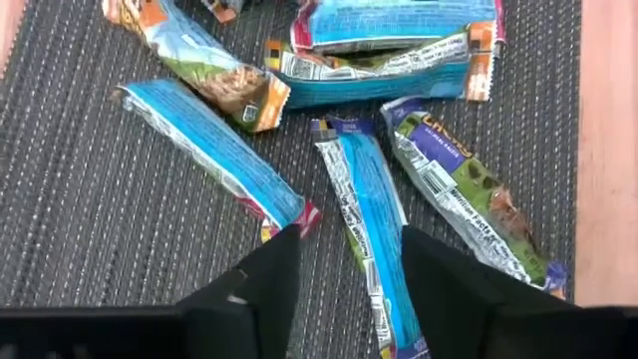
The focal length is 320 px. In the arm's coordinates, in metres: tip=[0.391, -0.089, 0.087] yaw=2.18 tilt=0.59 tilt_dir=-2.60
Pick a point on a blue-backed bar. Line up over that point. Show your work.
Blue-backed bar: at (368, 213)
Where the gripper would land: (334, 247)
Error right in the image: about 0.016 m
Error up in the image: about 0.017 m
Image right, in the arm's axes = (cos(yaw), sin(yaw)) = (cos(2.18), sin(2.18)) = (-0.572, 0.820)
Image up, in the arm's axes = (-sin(yaw), cos(yaw)) = (-0.820, -0.572)
Move = error right * image right + error up * image up = 0.016 * (-0.572, 0.820) + 0.017 * (-0.820, -0.572) = (-0.023, 0.003) m
New position = tip + move = (0.391, -0.089) + (-0.023, 0.003) = (0.368, -0.086) m
Distance to move = sqrt((-0.023)^2 + 0.003^2) = 0.023 m
Lined up before the move (within 0.02 m)? 0.023 >= 0.02, so no
